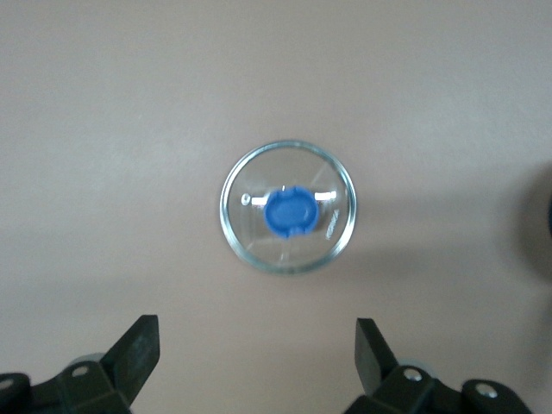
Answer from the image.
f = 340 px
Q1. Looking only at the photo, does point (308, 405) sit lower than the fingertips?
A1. yes

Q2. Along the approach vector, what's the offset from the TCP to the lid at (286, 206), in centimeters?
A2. 21.7

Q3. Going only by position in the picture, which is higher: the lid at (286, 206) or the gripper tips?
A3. the lid at (286, 206)

